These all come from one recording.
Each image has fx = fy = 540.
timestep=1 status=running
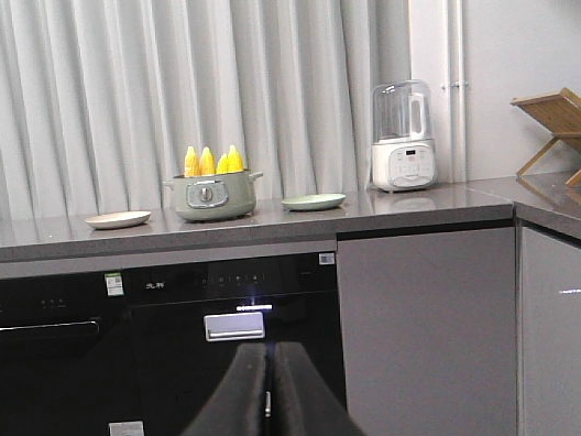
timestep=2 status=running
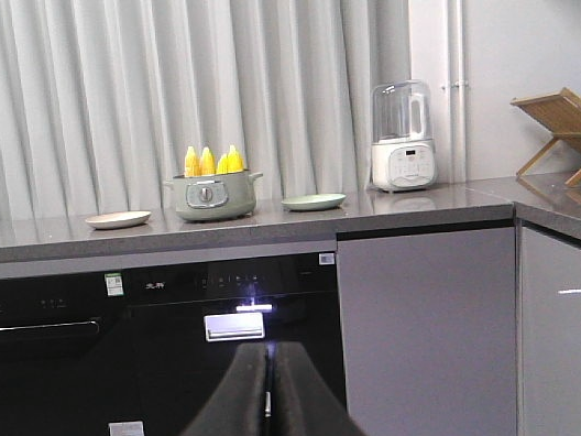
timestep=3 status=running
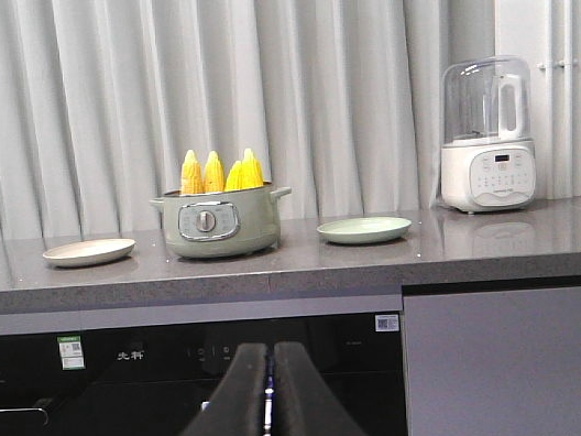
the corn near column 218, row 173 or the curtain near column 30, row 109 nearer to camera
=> corn
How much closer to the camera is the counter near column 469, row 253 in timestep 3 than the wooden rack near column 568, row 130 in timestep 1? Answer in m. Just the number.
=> 0.79
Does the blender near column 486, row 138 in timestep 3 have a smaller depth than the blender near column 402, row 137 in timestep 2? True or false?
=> True
